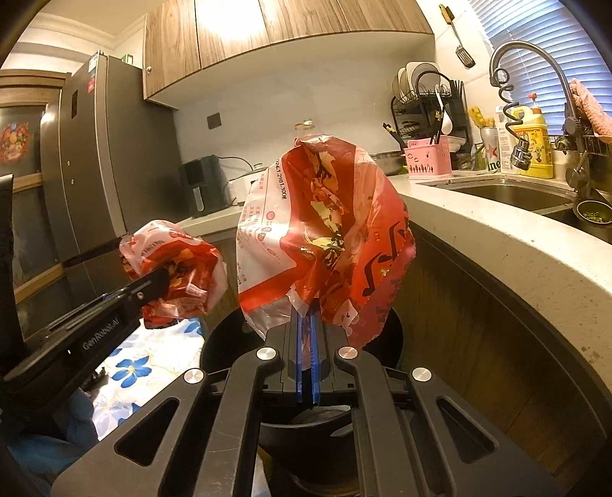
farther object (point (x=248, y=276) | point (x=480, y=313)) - Point (x=480, y=313)
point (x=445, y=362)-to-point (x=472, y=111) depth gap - 25.9 centimeters
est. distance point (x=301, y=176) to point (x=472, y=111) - 93.6 centimeters
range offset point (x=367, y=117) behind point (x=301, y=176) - 104.0 centimeters
